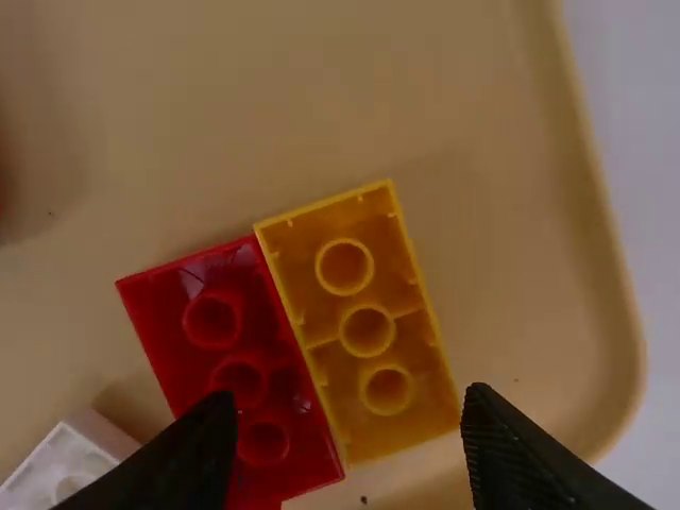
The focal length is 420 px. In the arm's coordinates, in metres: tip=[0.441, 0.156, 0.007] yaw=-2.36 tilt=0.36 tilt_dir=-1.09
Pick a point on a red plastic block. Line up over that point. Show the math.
Red plastic block: at (237, 340)
Where the gripper would land: (349, 400)
Gap right in the image ≈ -0.026 m
Gap up in the image ≈ 0.015 m
Image right, in the arm's axes = (cos(yaw), sin(yaw)) = (cos(-2.36), sin(-2.36)) = (-0.710, -0.704)
Image up, in the arm's axes = (-sin(yaw), cos(yaw)) = (0.704, -0.710)
Move = gap right * image right + gap up * image up = -0.026 * (-0.710, -0.704) + 0.015 * (0.704, -0.710) = (0.029, 0.008) m
Goal = tip + move = (0.441, 0.156) + (0.029, 0.008) = (0.470, 0.164) m
Length of the move = sqrt(0.029^2 + 0.008^2) = 0.030 m
Already lined up (within 0.02 m)? 0.030 >= 0.02, so no
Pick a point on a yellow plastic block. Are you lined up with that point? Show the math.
Yellow plastic block: at (397, 427)
Where the gripper would land: (349, 400)
Gap right in the image ≈ 0.013 m
Gap up in the image ≈ -0.010 m
Image right, in the arm's axes = (cos(yaw), sin(yaw)) = (cos(-2.36), sin(-2.36)) = (-0.710, -0.704)
Image up, in the arm's axes = (-sin(yaw), cos(yaw)) = (0.704, -0.710)
Move = gap right * image right + gap up * image up = 0.013 * (-0.710, -0.704) + (-0.010) * (0.704, -0.710) = (-0.016, -0.002) m
Goal = tip + move = (0.441, 0.156) + (-0.016, -0.002) = (0.425, 0.154) m
Length of the move = sqrt((-0.016)^2 + (-0.002)^2) = 0.016 m
Lined up (within 0.02 m)? 0.016 < 0.02, so yes
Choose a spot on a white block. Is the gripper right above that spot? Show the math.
White block: at (63, 463)
Where the gripper would land: (349, 400)
Gap right in the image ≈ -0.074 m
Gap up in the image ≈ -0.021 m
Image right, in the arm's axes = (cos(yaw), sin(yaw)) = (cos(-2.36), sin(-2.36)) = (-0.710, -0.704)
Image up, in the arm's axes = (-sin(yaw), cos(yaw)) = (0.704, -0.710)
Move = gap right * image right + gap up * image up = -0.074 * (-0.710, -0.704) + (-0.021) * (0.704, -0.710) = (0.038, 0.067) m
Goal = tip + move = (0.441, 0.156) + (0.038, 0.067) = (0.479, 0.223) m
Length of the move = sqrt(0.038^2 + 0.067^2) = 0.077 m
Lined up (within 0.02 m)? 0.077 >= 0.02, so no
